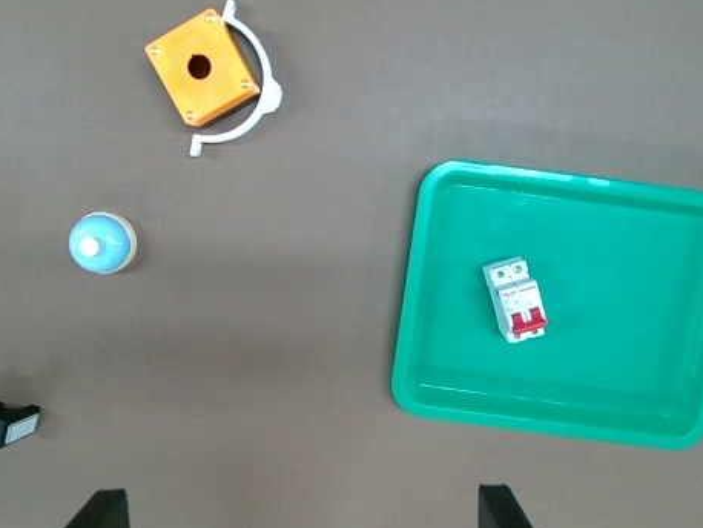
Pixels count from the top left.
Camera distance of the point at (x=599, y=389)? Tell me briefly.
Roughly 0.631 m from the viewpoint.
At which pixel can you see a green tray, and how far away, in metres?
(x=430, y=370), 0.635 m
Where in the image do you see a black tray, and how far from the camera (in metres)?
I don't see any black tray in this image.
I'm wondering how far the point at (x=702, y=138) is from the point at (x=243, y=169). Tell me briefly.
Roughly 0.458 m.
